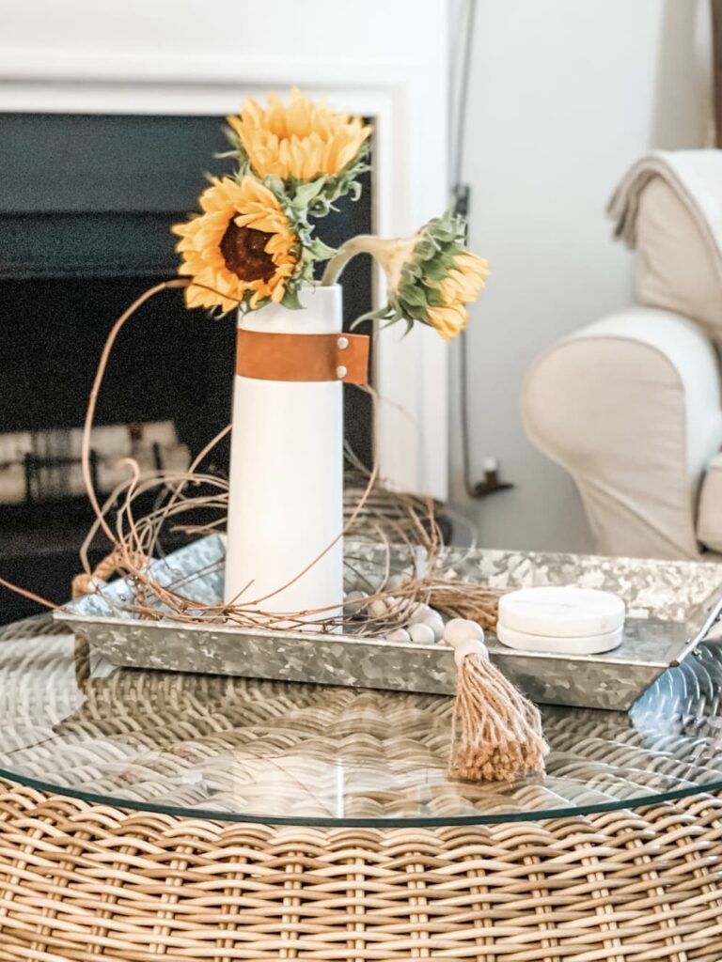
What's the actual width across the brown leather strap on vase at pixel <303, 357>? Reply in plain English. I'd say 4 cm.
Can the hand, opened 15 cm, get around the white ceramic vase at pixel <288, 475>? yes
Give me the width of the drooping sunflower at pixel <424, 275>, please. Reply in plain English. 9 cm wide.
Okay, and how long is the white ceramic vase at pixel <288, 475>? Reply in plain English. Around 27 cm long.
